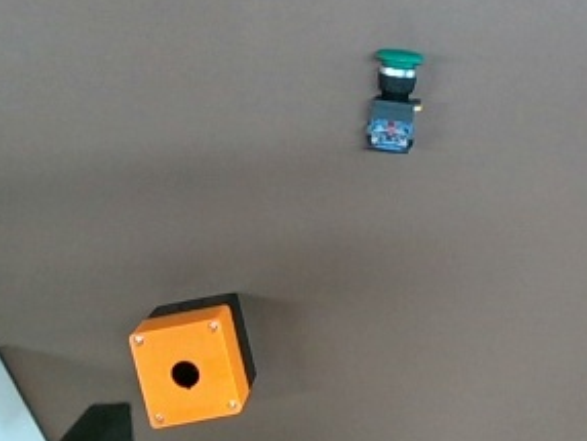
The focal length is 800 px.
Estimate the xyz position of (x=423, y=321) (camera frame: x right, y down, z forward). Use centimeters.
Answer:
(11.1, 8.4, 67.5)

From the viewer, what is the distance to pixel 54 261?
2.330 feet

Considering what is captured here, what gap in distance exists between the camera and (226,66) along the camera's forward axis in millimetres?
648

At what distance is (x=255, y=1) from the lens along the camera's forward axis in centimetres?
63.1

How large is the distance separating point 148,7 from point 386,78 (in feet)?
0.66

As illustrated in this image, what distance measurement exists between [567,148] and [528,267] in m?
0.10

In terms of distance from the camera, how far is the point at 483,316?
26.25 inches

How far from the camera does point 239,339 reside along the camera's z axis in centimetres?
67.5

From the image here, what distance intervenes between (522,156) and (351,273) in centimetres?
17.2

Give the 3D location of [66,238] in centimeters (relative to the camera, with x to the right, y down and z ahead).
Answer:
(-18.5, 1.3, 70.4)

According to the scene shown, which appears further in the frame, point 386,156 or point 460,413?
point 460,413

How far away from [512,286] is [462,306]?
0.04 m

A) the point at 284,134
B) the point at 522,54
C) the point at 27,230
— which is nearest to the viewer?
the point at 522,54

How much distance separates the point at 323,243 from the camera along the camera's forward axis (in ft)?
2.20

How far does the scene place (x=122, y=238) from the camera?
69.7 centimetres

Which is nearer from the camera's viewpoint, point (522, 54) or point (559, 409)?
point (522, 54)

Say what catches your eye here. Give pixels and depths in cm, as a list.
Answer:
- cabinet [185,368]: 65.7 cm

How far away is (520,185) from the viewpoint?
2.083 ft
